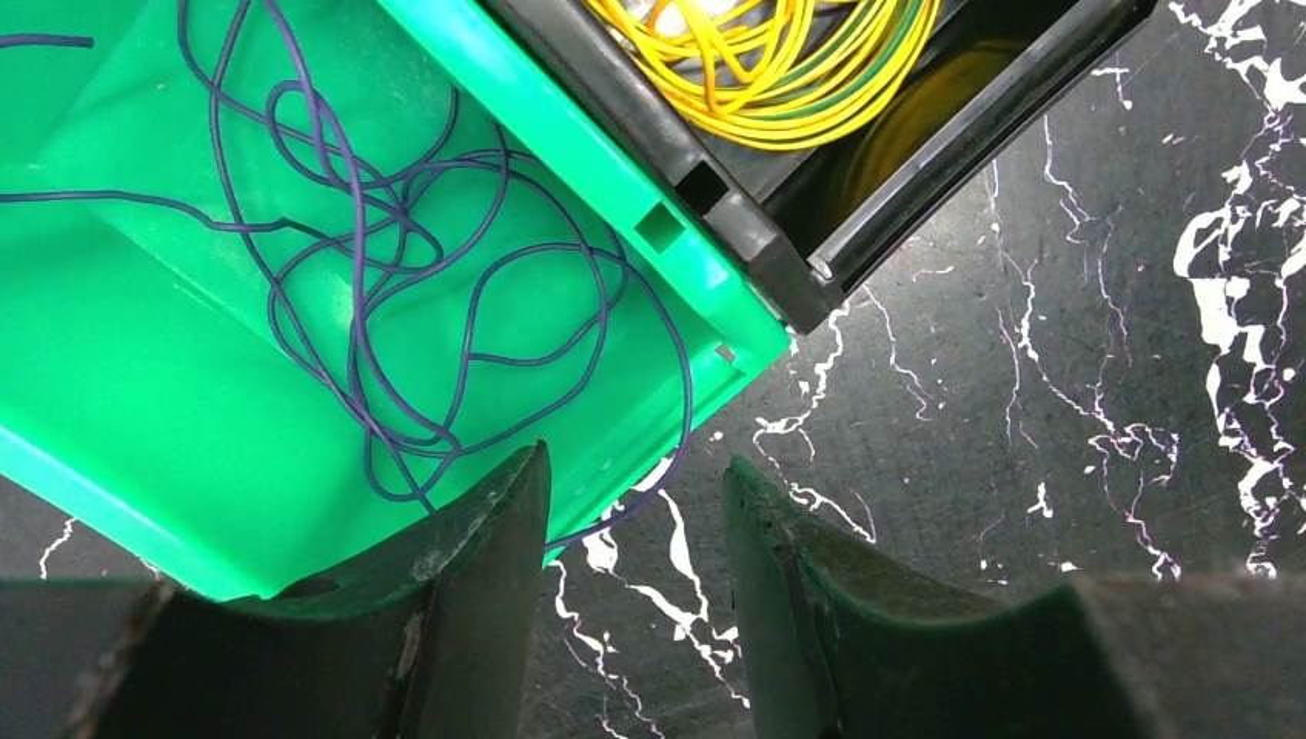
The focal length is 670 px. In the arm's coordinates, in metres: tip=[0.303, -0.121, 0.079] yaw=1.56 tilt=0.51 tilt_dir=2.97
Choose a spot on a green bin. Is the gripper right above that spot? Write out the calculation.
Green bin: at (140, 385)
Spot straight below the gripper: (625, 423)
Offset right in the image ≈ -0.108 m
Offset up in the image ≈ 0.015 m
Image right, in the arm's axes = (cos(yaw), sin(yaw)) = (cos(1.56), sin(1.56)) = (0.011, 1.000)
Image up, in the arm's axes = (-sin(yaw), cos(yaw)) = (-1.000, 0.011)
Move = offset right × image right + offset up × image up = -0.108 × (0.011, 1.000) + 0.015 × (-1.000, 0.011) = (-0.016, -0.108) m
New position = tip + move = (0.303, -0.121) + (-0.016, -0.108) = (0.287, -0.229) m
Length of the move = √((-0.016)² + (-0.108)²) = 0.109 m
Lined up (within 0.02 m)? 0.109 ≥ 0.02, so no
